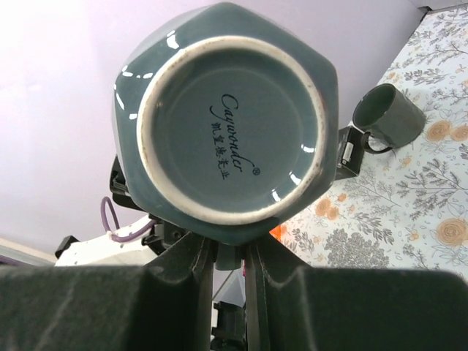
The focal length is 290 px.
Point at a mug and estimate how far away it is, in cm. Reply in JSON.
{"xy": [385, 115], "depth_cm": 47.5}
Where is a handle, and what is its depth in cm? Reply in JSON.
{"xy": [364, 139], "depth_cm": 50.5}
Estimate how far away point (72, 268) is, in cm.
3.4
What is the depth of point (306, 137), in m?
0.075
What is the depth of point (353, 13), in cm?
66.9
